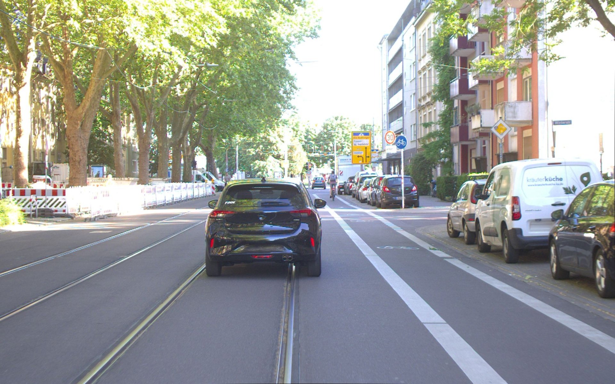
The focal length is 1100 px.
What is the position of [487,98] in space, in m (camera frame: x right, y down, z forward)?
(11.05, -5.38, 66.43)

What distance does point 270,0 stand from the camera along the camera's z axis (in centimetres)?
5317

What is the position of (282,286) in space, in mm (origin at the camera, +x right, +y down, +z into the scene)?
(-314, 1320, 14842)

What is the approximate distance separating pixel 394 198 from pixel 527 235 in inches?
1188

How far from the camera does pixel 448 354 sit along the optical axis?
368 inches

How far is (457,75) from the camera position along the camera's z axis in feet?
238

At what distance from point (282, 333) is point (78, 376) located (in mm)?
2495

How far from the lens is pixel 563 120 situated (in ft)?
136

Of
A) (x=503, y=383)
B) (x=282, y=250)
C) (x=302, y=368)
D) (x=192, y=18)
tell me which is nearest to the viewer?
(x=503, y=383)

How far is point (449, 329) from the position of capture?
35.4 feet

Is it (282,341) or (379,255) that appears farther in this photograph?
(379,255)

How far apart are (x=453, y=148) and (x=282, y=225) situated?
59411 mm

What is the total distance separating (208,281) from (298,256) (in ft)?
4.54

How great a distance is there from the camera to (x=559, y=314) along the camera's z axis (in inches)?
479

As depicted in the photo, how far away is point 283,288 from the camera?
14520mm

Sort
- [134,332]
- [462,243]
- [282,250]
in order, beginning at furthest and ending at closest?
1. [462,243]
2. [282,250]
3. [134,332]

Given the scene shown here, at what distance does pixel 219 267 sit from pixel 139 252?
589cm

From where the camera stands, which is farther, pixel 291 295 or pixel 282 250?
pixel 282 250

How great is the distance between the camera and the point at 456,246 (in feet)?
79.4

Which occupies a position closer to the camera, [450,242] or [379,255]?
[379,255]

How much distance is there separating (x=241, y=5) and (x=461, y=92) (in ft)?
102

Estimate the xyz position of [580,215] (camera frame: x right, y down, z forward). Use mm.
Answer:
(3855, 387, 15359)

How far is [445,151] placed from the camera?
7318 cm
